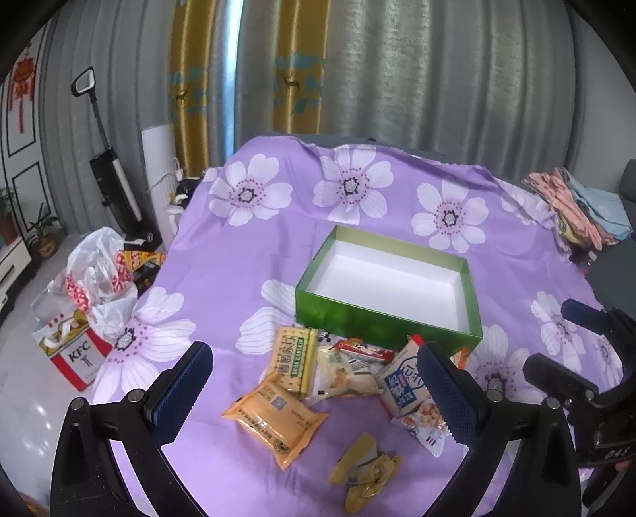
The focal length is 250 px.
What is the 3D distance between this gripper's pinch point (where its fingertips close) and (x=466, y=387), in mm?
83

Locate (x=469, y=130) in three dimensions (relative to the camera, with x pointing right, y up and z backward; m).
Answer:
(0.702, 0.645, -0.817)

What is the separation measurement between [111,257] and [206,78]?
84.6 cm

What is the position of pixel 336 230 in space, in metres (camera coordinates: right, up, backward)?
(0.041, 0.080, -0.474)

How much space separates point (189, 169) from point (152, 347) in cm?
104.4

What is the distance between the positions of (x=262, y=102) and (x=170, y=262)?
0.84 m

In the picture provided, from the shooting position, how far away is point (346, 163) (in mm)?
606

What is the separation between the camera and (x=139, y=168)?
996 mm

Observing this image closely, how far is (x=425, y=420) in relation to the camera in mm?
209

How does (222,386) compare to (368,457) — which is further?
(222,386)

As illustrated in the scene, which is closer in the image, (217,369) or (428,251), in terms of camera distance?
(217,369)

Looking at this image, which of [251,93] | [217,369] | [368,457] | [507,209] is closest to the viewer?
[368,457]

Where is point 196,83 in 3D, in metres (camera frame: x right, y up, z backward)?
(-0.553, 0.873, -0.784)

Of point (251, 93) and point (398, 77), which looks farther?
point (251, 93)

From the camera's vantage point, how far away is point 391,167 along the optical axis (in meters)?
0.60

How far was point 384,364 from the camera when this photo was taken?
0.29 metres

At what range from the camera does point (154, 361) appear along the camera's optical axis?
0.28 meters

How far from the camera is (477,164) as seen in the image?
0.93m

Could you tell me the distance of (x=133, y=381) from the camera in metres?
0.24

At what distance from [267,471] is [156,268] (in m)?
0.77

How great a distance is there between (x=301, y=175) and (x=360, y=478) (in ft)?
2.15

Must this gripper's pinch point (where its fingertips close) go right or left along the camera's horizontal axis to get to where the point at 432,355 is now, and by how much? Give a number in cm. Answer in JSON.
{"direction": "right", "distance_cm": 5.0}

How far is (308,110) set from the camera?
2.892 ft

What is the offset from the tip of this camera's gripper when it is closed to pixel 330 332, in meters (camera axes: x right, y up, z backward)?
(0.022, -0.055, -0.223)

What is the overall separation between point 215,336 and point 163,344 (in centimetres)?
8.3

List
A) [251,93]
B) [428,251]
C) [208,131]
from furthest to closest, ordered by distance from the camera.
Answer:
[208,131]
[251,93]
[428,251]

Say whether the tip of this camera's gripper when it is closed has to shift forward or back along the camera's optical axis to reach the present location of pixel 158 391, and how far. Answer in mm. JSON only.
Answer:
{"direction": "back", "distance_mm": 66}
